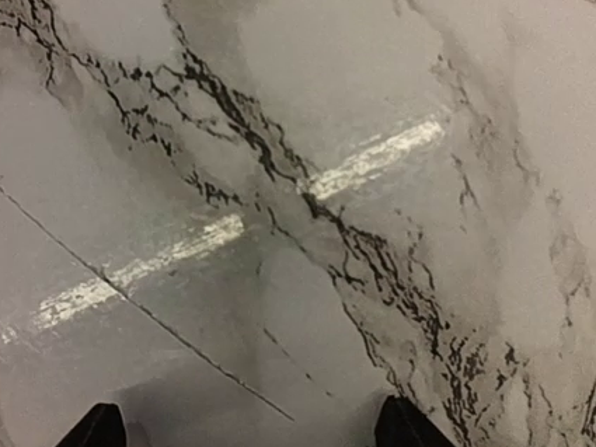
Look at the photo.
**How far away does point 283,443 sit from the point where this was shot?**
Point 283,443 sits about 101 mm away.

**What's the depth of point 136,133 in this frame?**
Roughly 101 mm.

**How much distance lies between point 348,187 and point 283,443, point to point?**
I'd say 58 mm.

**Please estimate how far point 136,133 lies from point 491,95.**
Roughly 81 mm in a straight line.

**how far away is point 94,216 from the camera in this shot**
It's roughly 100 mm from the lens.

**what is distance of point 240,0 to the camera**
Maybe 102 mm.

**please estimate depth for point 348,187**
Estimated at 102 mm.

